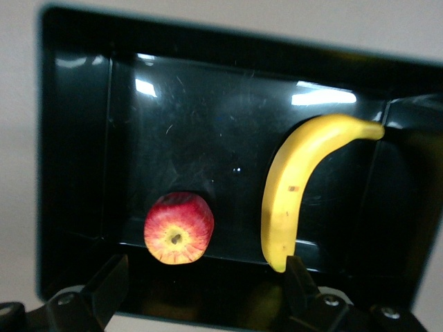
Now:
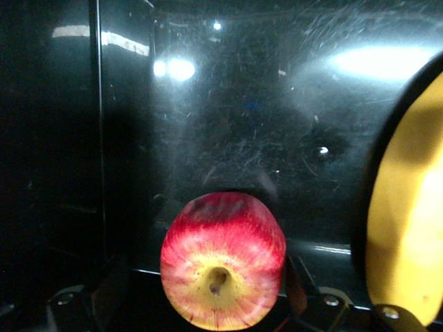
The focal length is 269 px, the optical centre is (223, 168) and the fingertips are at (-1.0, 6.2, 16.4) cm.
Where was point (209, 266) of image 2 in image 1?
[171, 228]
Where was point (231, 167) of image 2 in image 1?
[186, 177]
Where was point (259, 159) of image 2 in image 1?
[202, 173]
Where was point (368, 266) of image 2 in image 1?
[261, 236]
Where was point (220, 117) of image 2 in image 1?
[180, 148]
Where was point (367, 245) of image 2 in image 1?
[260, 223]
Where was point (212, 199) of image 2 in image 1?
[174, 195]
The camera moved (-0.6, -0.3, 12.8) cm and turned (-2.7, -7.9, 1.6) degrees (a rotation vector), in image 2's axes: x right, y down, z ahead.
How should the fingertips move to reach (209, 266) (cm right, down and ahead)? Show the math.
Match in image 1: (171, 228)
Lens distortion: small
Without the rotation = (171, 228) rotated by (2.7, 7.9, -1.6) degrees = (210, 215)
Shift in y = 215 - 266 = -51 px
Pixels from centre = 215 - 168 = 47 px
Depth = (focal length * move down - pixels from centre * move ahead) / shift = (269 * (-0.3) - 47 * 12.8) / (-51) = (-80.7 - 601.6) / (-51) = -682.3 / (-51) = 13.4 cm
Right of the camera = (x - centre x) * depth / focal length = (209 - 223) * 13.4 / 269 = -0.7 cm
Down from the camera = (y - centre y) * depth / focal length = (266 - 168) * 13.4 / 269 = 4.9 cm
From the fingertips = (right, down, depth) - fingertips = (-0.7, 4.9, 13.4) - (-1.0, 6.2, 16.4) = (0.3, -1.3, -3.0) cm
Would the fingertips close on that exact spot? maybe
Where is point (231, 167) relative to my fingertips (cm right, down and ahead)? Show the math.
Match in image 1: (186, 177)
Lens distortion: small
Without the rotation = (186, 177) rotated by (2.7, 7.9, -1.6) degrees = (223, 165)
Shift in x = 223 - 231 = -8 px, too small to triangulate
Depth by eye ~ 17.8 cm
Right of the camera = (x - centre x) * depth / focal length = (231 - 223) * 17.8 / 269 = 0.5 cm
Down from the camera = (y - centre y) * depth / focal length = (167 - 168) * 17.8 / 269 = -0.1 cm
From the fingertips = (right, down, depth) - fingertips = (0.5, -0.1, 17.8) - (-1.0, 6.2, 16.4) = (1.5, -6.3, 1.4) cm
Would the fingertips close on that exact spot? no
